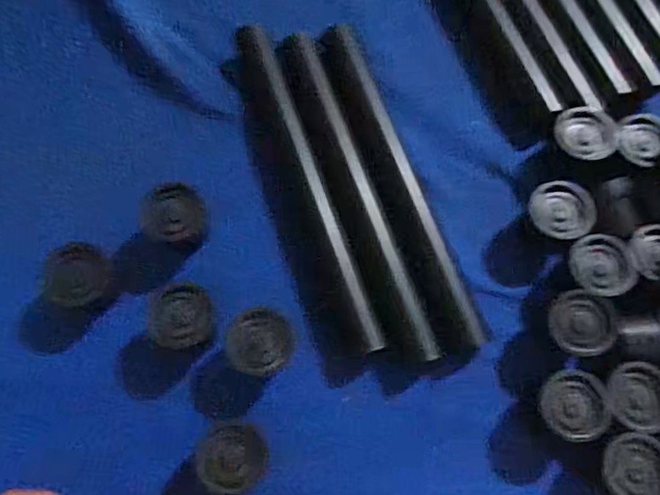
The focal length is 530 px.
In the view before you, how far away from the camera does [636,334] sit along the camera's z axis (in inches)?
11.24

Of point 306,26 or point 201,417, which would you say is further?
point 306,26

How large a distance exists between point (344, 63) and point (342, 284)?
0.146 m

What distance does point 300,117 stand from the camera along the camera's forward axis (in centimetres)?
32.7

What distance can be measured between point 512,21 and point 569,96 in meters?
0.064

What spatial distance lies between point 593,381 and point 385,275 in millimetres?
122

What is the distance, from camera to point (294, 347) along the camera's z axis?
296 mm

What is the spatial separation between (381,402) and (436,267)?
0.084 metres

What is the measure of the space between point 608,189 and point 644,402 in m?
0.122

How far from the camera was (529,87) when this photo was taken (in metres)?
0.343

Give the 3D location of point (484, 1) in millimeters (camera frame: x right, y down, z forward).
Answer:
(104, -166, 354)

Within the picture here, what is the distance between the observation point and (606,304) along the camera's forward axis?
0.290 m

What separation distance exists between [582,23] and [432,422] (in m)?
0.282

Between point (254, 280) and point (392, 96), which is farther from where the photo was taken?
point (392, 96)

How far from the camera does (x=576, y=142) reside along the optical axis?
0.320 meters

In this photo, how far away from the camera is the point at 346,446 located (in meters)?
0.292

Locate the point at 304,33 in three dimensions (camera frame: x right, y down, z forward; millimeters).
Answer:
(-16, -140, 344)

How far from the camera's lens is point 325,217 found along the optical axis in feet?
1.014

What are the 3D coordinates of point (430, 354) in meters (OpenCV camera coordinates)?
(0.055, 0.059, 0.290)

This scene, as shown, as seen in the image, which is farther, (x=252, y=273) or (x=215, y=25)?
(x=215, y=25)

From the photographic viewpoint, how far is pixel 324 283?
304mm
